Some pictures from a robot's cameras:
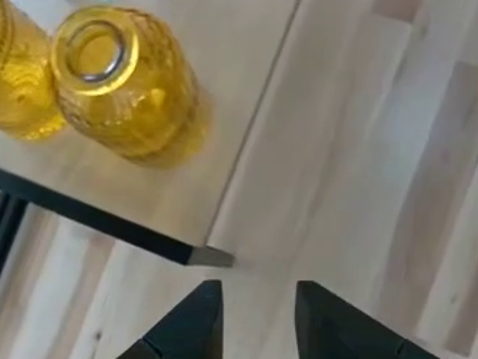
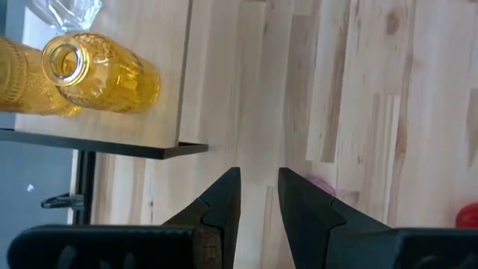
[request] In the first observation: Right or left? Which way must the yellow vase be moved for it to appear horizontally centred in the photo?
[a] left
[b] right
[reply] b
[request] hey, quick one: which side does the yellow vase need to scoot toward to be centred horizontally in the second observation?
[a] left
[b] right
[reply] b
